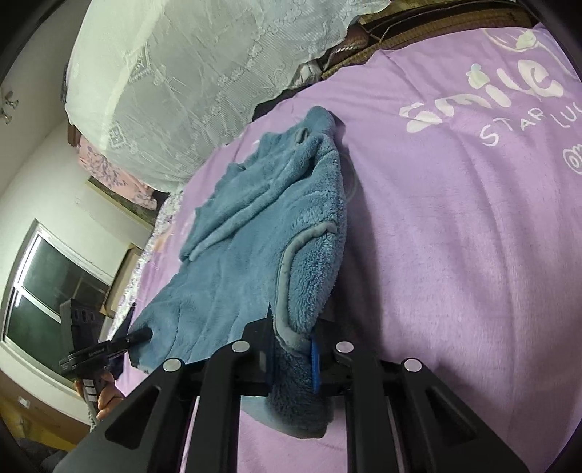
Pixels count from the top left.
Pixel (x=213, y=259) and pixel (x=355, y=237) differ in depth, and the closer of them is pixel (x=355, y=237).
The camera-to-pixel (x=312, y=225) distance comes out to 13.2cm.
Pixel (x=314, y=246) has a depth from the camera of 12.2cm.
